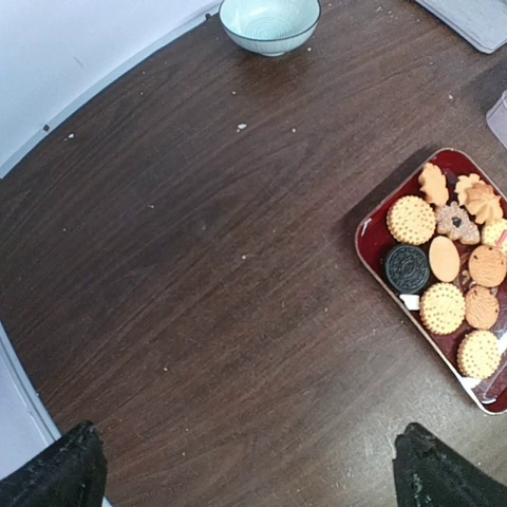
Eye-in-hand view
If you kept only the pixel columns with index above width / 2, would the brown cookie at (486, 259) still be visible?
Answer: yes
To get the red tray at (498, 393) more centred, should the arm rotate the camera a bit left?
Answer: no
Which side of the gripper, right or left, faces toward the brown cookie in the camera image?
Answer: right
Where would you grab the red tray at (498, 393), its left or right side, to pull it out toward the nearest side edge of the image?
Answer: right
